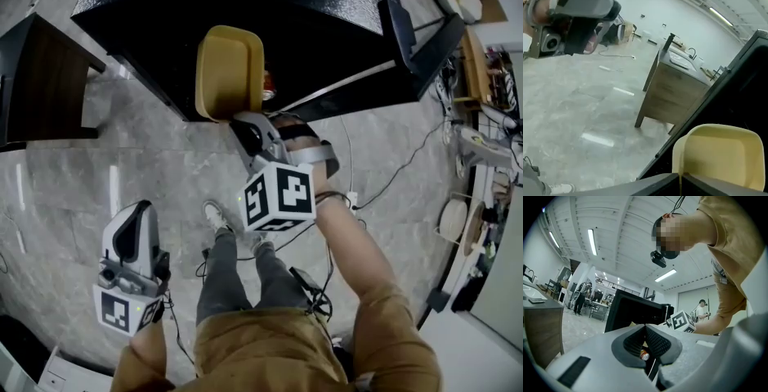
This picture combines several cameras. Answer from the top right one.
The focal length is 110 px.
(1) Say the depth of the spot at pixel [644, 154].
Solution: 96 cm
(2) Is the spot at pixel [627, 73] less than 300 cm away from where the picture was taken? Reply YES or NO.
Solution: YES
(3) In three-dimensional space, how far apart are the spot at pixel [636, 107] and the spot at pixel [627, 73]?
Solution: 92 cm
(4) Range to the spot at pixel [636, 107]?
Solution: 147 cm
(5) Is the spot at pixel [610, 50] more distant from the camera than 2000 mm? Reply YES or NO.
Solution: YES
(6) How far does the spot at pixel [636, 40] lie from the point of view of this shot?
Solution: 490 cm
